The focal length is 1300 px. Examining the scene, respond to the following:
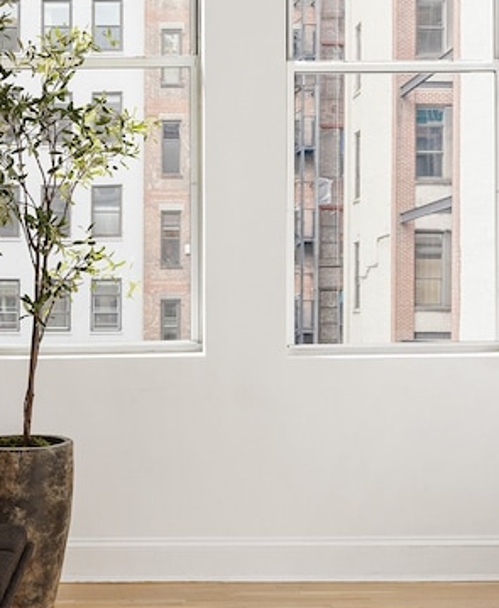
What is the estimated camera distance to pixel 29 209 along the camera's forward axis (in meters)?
5.13

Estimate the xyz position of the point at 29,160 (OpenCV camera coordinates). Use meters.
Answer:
(-0.87, -0.57, 5.12)

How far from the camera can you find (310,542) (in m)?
5.07

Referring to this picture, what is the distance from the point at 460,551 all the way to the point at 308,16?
7.17 feet

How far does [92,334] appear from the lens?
5175mm

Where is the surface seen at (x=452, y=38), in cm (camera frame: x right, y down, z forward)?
(82, -107, 524)

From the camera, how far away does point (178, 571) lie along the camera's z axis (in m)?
5.04

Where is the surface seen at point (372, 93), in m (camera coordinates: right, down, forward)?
(0.49, -0.84, 5.21)

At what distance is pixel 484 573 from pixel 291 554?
2.46ft

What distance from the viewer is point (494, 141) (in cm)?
522

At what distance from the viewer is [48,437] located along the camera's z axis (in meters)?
4.74

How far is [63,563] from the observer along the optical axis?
16.0 ft

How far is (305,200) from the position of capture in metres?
5.19

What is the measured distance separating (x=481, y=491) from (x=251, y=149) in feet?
5.24

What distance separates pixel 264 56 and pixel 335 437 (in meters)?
1.50

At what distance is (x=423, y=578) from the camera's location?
5077 mm

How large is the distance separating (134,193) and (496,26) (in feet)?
5.27

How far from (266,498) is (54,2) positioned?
2.12 m
